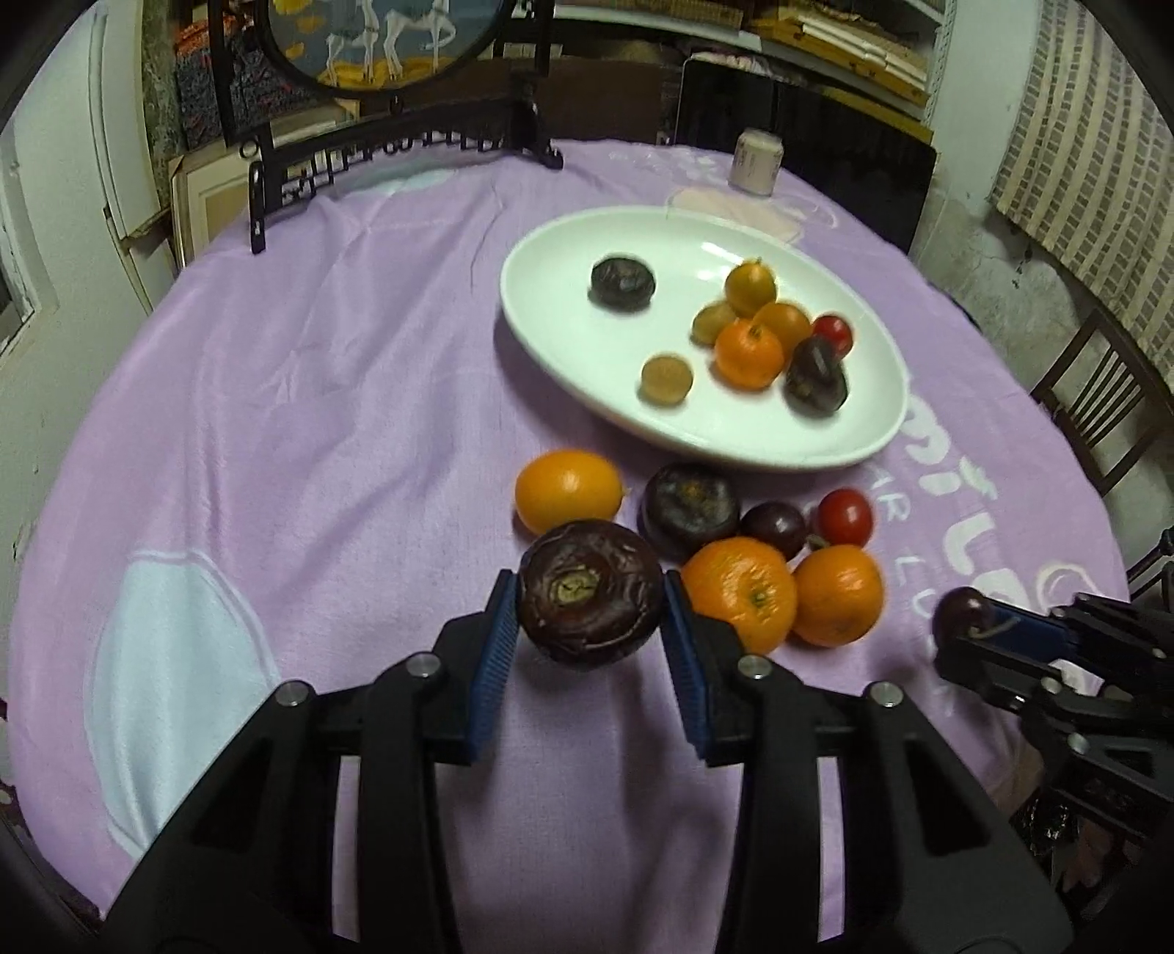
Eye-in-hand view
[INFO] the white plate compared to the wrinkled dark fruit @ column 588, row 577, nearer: the wrinkled dark fruit
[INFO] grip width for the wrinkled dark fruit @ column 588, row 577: 4 centimetres
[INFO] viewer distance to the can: 45 centimetres
